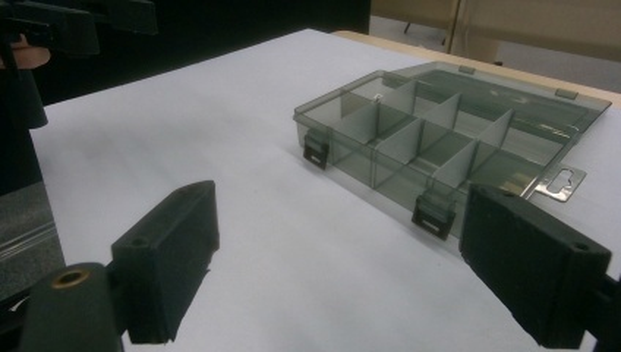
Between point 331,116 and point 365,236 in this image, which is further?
point 331,116

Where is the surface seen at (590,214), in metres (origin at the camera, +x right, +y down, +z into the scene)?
(0.210, 0.029, 0.236)

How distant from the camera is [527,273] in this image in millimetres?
70

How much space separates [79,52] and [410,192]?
0.233 meters

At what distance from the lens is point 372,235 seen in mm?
228

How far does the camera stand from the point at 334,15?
1.231m

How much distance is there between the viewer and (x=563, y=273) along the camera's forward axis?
6.2 cm

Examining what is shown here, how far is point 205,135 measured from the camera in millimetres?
353

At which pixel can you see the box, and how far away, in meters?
[441, 132], 0.261 meters

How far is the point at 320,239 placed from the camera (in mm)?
228

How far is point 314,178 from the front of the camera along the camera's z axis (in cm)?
28.2

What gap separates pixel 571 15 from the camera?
122.4 cm

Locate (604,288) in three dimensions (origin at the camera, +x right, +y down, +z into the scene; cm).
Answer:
(5.7, 2.2, 6.1)

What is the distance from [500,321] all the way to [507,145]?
17.4 centimetres

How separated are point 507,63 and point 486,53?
0.295m

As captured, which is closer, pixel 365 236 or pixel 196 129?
pixel 365 236

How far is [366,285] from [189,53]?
89.6 centimetres

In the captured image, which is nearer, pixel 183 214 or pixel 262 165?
pixel 183 214
